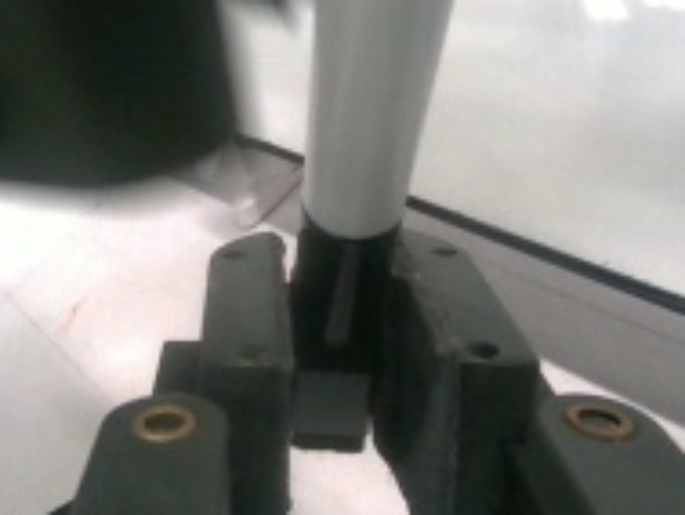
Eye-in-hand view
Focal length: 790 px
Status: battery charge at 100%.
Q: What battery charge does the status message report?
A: The status message reports a battery charge of 100%.
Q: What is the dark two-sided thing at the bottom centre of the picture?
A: A gripper's jaws
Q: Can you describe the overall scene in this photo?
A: A dark gripper with two jaws reaches in from the bottom of the view, with a pale cylindrical object that has a dark lower end between or just beyond the jaws. A blurry dark shape fills the upper left corner. The background is a pale, whitish floor-like surface and a light panel with a dark line along its lower edge.
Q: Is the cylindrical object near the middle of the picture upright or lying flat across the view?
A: Roughly upright
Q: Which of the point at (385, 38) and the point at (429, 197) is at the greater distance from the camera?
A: The point at (429, 197), I'd say.
